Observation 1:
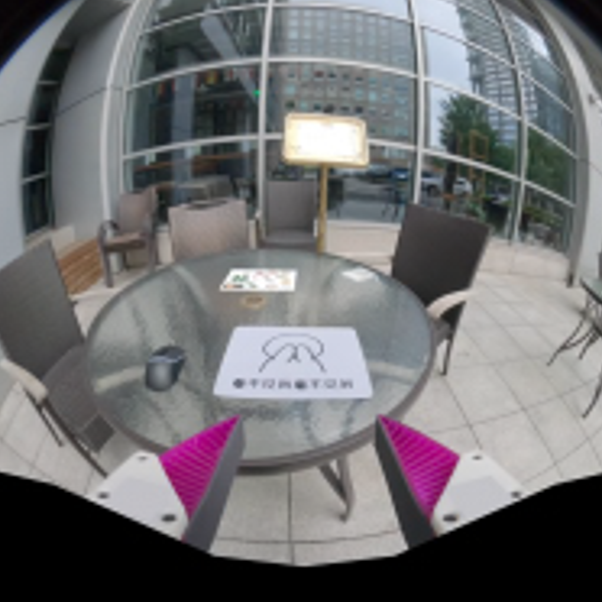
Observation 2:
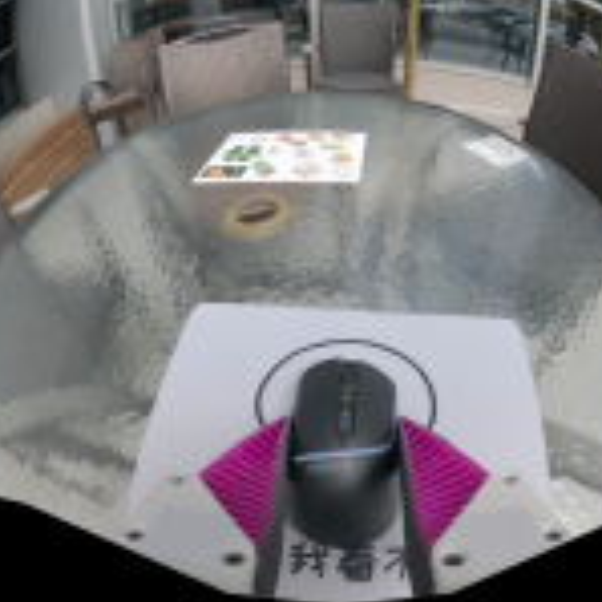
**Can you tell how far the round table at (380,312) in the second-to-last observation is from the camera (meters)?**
approx. 0.69 m

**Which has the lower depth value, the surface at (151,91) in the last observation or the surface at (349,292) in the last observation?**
the surface at (349,292) in the last observation

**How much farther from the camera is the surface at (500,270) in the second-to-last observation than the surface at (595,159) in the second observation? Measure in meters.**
2.57 m

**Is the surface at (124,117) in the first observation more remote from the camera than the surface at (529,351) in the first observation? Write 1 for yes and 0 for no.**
1

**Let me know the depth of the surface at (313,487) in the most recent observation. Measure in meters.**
approx. 0.14 m

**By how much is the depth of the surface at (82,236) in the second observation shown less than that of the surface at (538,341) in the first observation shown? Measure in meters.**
1.41 m

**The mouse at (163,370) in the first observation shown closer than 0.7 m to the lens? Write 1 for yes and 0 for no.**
1

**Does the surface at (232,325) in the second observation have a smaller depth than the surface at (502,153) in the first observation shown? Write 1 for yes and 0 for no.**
1

